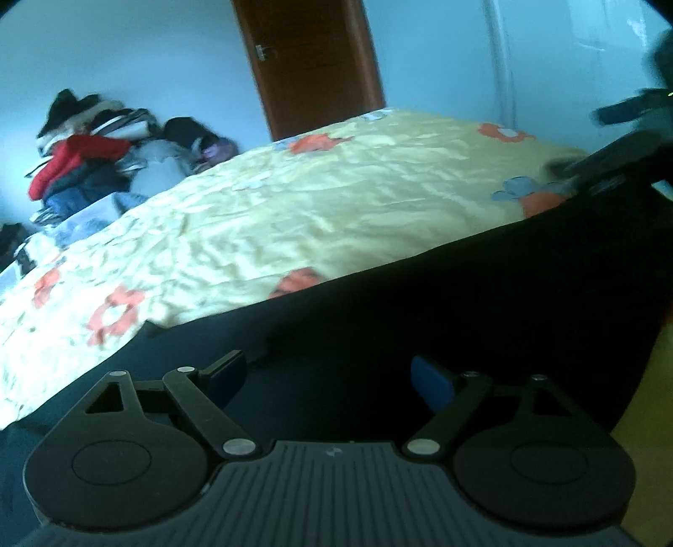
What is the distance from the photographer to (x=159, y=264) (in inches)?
12.51

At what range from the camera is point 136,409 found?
66 mm

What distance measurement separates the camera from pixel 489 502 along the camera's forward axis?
43 millimetres

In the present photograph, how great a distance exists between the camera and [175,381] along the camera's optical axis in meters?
0.087

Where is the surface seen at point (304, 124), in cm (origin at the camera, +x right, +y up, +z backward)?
(-23.1, 120.7, -214.6)

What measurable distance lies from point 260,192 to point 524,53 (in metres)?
0.744

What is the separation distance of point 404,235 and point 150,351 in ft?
0.690

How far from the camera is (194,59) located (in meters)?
1.601

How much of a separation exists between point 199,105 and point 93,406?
2.340m

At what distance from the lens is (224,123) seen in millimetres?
1945

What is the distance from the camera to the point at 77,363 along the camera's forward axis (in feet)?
0.727

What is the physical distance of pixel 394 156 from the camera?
38.8cm

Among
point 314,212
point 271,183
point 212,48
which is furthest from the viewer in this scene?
point 212,48

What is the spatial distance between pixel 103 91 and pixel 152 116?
0.473 meters

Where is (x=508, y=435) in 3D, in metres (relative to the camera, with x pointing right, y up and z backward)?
(0.041, -0.035, -0.060)

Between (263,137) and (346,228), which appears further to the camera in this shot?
(263,137)

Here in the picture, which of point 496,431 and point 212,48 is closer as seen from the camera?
point 496,431

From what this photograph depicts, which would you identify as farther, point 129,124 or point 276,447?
point 129,124

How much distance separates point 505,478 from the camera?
0.157ft

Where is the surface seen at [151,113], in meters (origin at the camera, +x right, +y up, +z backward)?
(-1.282, 1.193, -1.674)

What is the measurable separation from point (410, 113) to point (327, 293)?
0.515 m

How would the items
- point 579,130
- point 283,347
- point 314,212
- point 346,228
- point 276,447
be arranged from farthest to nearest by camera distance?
point 579,130 → point 314,212 → point 346,228 → point 283,347 → point 276,447

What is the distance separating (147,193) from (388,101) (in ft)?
4.384
